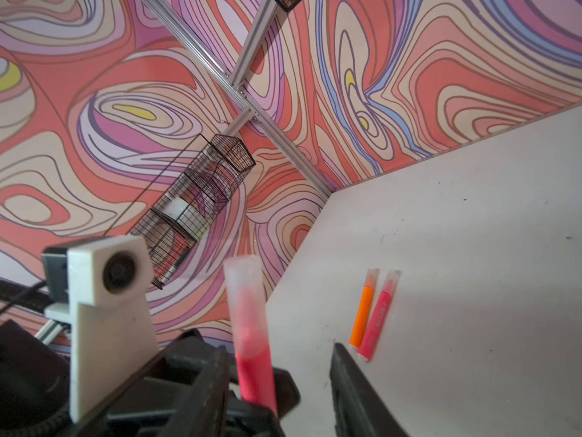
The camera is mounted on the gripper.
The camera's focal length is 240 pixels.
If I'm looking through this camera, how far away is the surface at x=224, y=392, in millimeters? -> I'd say 87 millimeters.
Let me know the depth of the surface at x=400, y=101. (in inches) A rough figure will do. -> Approximately 21 inches.
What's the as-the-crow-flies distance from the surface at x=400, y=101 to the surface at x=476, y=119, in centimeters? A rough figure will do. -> Approximately 14 centimeters.
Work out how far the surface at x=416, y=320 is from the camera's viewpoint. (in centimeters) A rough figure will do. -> The depth is 34 centimeters.
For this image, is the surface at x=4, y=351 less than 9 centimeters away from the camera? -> No.
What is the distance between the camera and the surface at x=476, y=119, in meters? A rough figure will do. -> About 0.49 meters.
